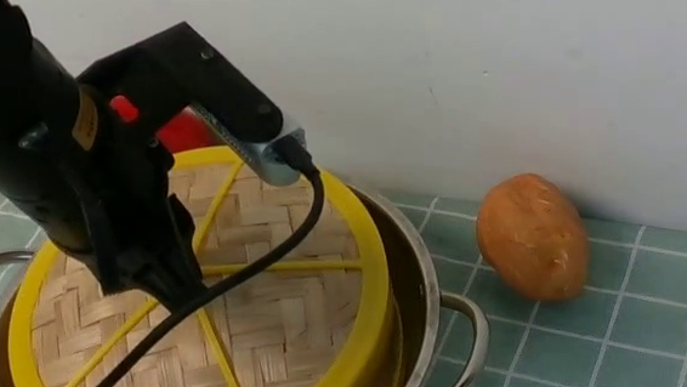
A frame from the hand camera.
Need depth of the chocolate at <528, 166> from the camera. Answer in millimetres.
not in frame
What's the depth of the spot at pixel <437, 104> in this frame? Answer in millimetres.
approximately 721 millimetres
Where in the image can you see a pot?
<435, 312>
